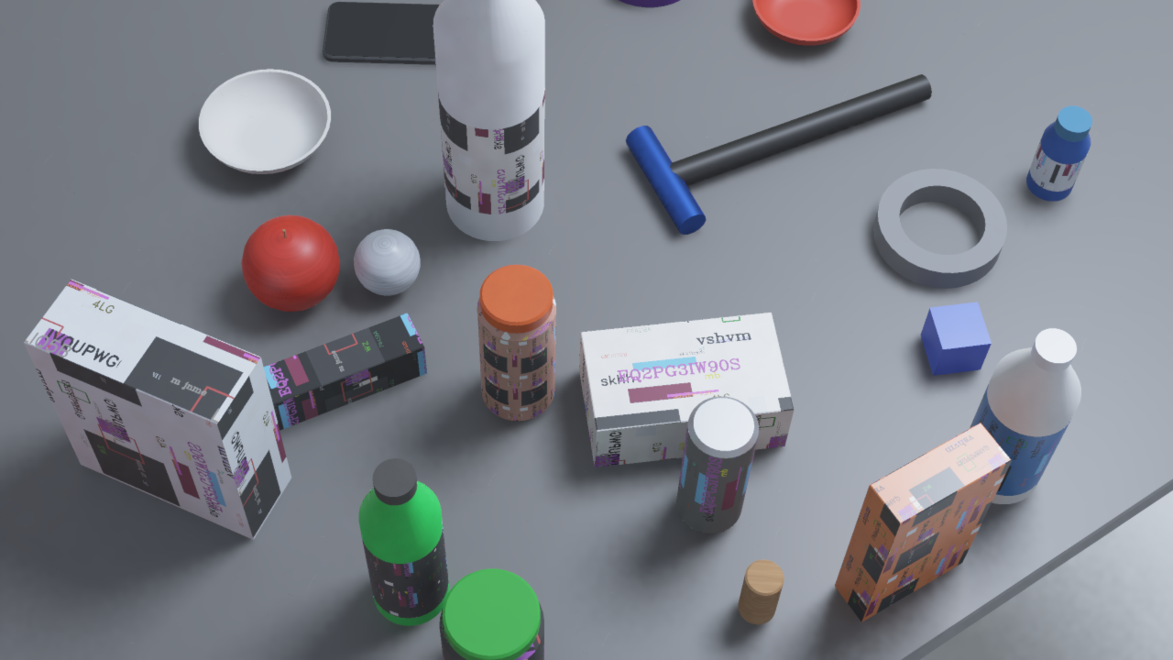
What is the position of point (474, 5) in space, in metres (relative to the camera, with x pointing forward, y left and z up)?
(1.313, 0.085, 0.247)

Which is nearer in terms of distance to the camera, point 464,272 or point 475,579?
point 475,579

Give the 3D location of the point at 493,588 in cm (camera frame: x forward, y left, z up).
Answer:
(123.6, 6.7, -18.5)

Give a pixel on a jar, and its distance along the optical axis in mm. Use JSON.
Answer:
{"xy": [492, 619], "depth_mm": 1223}

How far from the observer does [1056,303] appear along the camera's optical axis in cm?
150.8

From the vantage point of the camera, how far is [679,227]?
1.524 metres

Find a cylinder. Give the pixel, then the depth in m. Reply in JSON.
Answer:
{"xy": [761, 591], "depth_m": 1.291}

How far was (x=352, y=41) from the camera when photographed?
164.3 centimetres

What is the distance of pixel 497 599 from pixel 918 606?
0.346 metres

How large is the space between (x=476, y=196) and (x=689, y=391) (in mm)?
260

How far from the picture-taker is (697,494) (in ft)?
4.355

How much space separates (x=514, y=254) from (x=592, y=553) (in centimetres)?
29.7

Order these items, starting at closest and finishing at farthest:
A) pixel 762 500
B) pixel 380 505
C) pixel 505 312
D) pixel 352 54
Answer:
pixel 380 505 < pixel 505 312 < pixel 762 500 < pixel 352 54

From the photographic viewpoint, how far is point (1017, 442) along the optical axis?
1.317 m

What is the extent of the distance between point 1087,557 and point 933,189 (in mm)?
908

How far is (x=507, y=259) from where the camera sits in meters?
1.520

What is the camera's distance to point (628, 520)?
4.543 feet

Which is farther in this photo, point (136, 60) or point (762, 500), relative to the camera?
point (136, 60)

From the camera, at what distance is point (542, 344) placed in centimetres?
133.9
